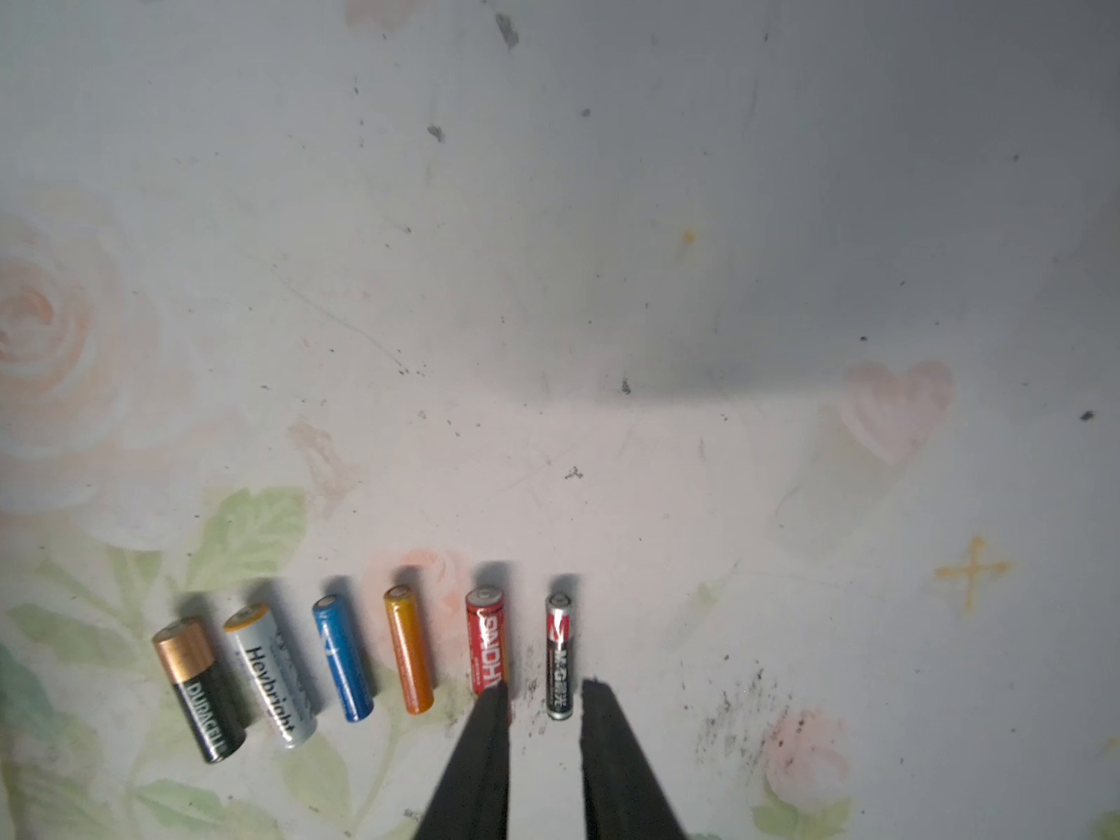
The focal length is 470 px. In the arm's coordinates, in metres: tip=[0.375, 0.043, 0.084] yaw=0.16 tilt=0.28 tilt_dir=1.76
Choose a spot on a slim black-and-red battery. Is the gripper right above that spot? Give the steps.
Slim black-and-red battery: at (557, 605)
Where the gripper would land: (534, 544)
Error right in the picture ≈ 0.008 m
Error up in the picture ≈ -0.019 m
Picture right, in the arm's axes = (cos(yaw), sin(yaw)) = (cos(0.16), sin(0.16)) = (0.987, 0.159)
Picture up, in the arm's axes = (-sin(yaw), cos(yaw)) = (-0.159, 0.987)
Move = error right · picture right + error up · picture up = 0.008 · (0.987, 0.159) + (-0.019) · (-0.159, 0.987) = (0.011, -0.017) m
Goal = tip + move = (0.375, 0.043) + (0.011, -0.017) = (0.386, 0.026) m
Length of the move = √(0.011² + (-0.017)²) = 0.02025 m
Lined up (within 0.02 m)? 0.02025 ≥ 0.02, so no
